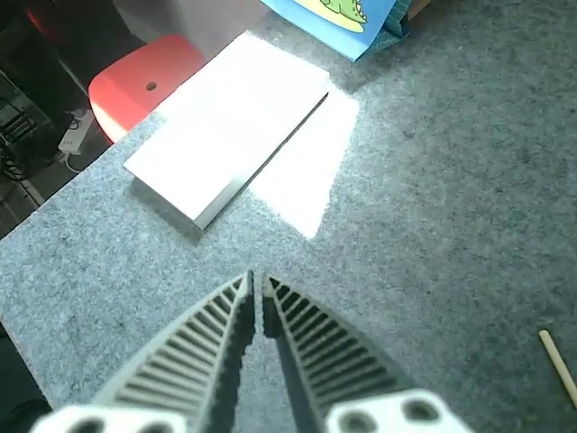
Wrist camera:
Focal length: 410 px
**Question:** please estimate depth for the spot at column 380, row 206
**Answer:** That's 13.4 in.

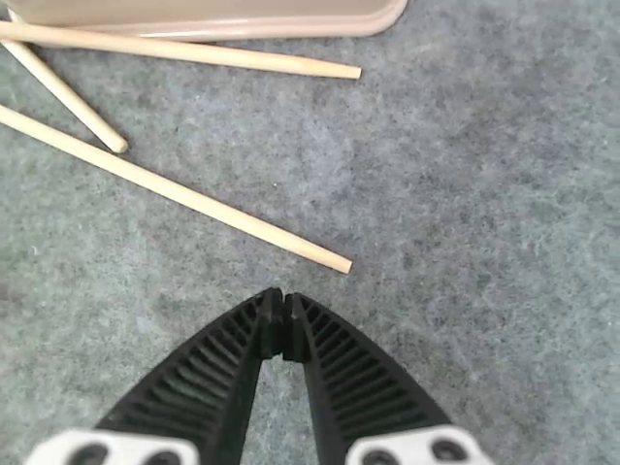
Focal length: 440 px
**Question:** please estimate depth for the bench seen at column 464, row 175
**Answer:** That's 5.8 in.

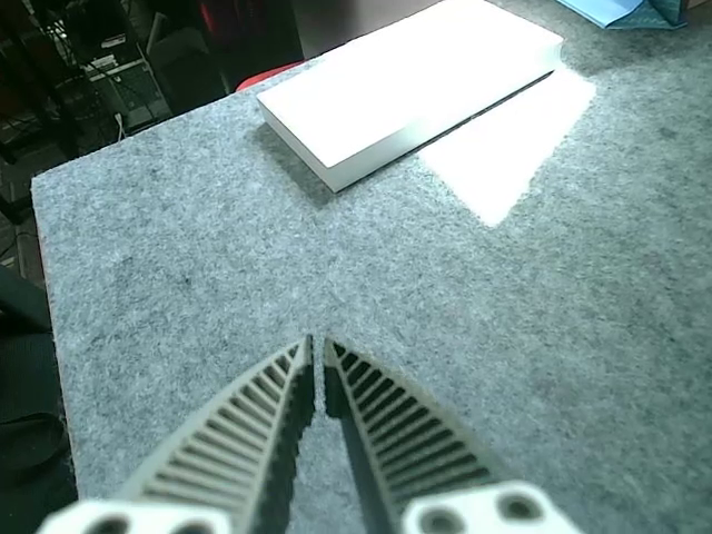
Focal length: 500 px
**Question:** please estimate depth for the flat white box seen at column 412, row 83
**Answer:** That's 13.1 in.

